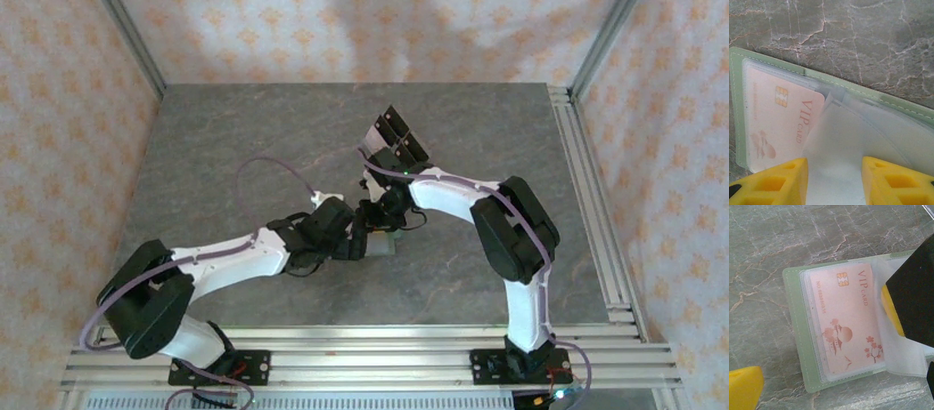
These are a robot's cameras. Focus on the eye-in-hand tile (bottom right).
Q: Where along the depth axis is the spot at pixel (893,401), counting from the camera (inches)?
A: 5.7 in
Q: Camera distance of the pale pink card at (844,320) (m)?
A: 0.141 m
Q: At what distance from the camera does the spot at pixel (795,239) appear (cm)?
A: 15.6 cm
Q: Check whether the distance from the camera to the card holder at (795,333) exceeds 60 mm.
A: yes
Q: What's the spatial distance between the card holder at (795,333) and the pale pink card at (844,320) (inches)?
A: 1.7 in
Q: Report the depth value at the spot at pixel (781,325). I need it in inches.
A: 5.8 in
